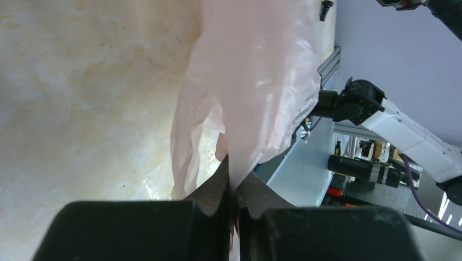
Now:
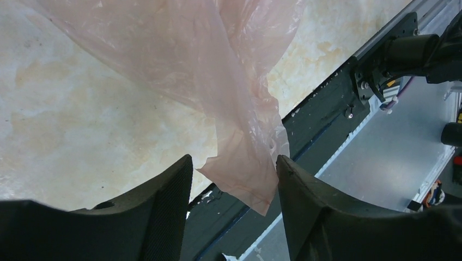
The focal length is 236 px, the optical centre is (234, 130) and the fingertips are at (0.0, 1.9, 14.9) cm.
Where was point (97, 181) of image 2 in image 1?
[121, 180]
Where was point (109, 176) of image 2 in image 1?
[131, 175]
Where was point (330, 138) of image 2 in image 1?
[275, 158]
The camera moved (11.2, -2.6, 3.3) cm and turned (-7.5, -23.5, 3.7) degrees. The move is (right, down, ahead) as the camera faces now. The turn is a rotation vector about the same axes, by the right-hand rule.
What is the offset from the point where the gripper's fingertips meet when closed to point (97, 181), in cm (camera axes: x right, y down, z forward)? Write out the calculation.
Match in image 1: (121, 180)
Lens distortion: small
With the camera's turn undone = (121, 180) rotated by (7.5, 23.5, -3.7) degrees = (229, 148)
Shift in x = 229 − 97 = 132 px
Pixels from centre = 229 − 234 = -5 px
Depth = (focal length × move right − pixels from centre × move ahead) / shift = (236 × 11.2 − (-5) × 3.3) / 132 = (2643.2 − (-16.5)) / 132 = 2659.7 / 132 = 20.1 cm
Right of the camera ≈ -11.8 cm
Down from the camera ≈ 4.5 cm
From the fingertips = (right, down, depth) − fingertips = (-11.8, 4.5, 20.1) − (0.0, 1.9, 14.9) = (-11.8, 2.6, 5.2) cm
Between the fingers? no
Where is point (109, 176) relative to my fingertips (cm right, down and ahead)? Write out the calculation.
Match in image 1: (131, 175)
Lens distortion: small
With the camera's turn undone = (131, 175) rotated by (7.5, 23.5, -3.7) degrees = (236, 144)
Shift in x = 236 − 109 = 127 px
Pixels from centre = 236 − 234 = 2 px
Depth = (focal length × move right − pixels from centre × move ahead) / shift = (236 × 11.2 − 2 × 3.3) / 127 = (2643.2 − 6.6) / 127 = 2636.6 / 127 = 20.8 cm
Right of the camera ≈ -11.2 cm
Down from the camera ≈ 4.1 cm
From the fingertips = (right, down, depth) − fingertips = (-11.2, 4.1, 20.8) − (0.0, 1.9, 14.9) = (-11.2, 2.2, 5.9) cm
Between the fingers? no
